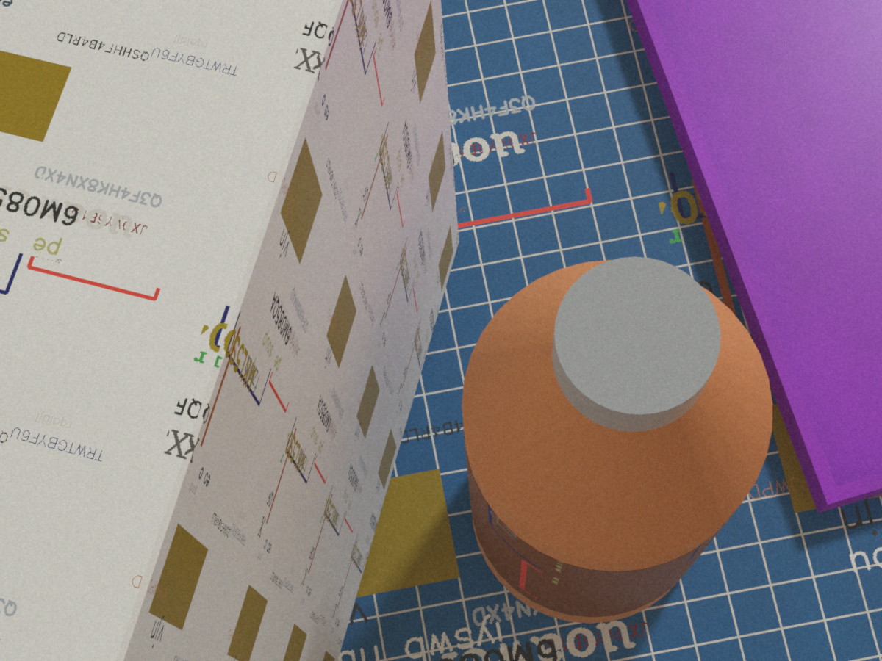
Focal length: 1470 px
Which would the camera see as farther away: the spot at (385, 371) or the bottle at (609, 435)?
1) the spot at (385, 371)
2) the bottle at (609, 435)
1
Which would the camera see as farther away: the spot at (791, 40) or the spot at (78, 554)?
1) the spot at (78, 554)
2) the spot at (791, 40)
2
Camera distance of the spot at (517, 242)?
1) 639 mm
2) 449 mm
2
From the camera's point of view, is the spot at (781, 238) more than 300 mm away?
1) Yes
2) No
1
